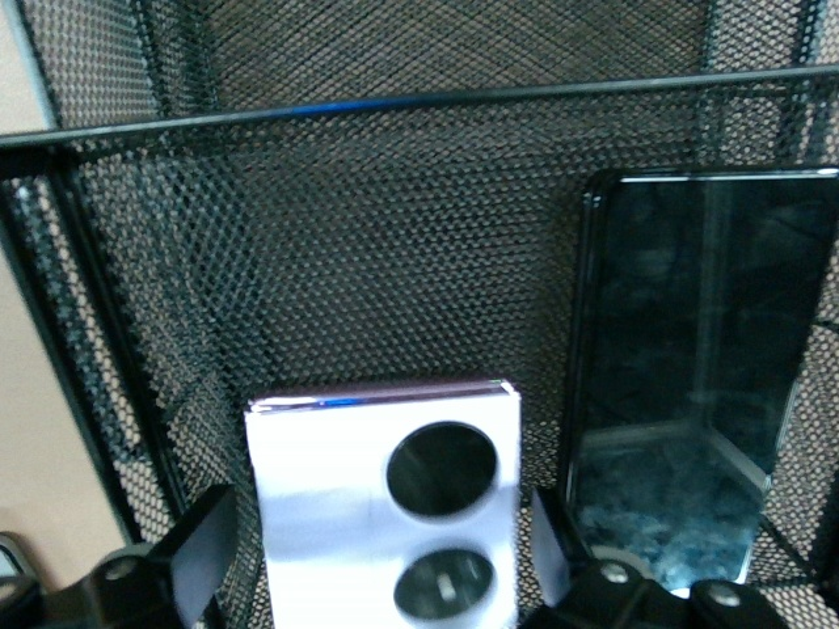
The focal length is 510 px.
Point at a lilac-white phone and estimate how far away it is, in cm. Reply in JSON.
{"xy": [383, 503], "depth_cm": 15.5}
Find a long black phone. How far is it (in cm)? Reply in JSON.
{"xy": [695, 380], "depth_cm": 15.1}
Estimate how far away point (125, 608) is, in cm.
9.6
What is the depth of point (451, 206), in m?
0.261
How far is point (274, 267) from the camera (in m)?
0.263
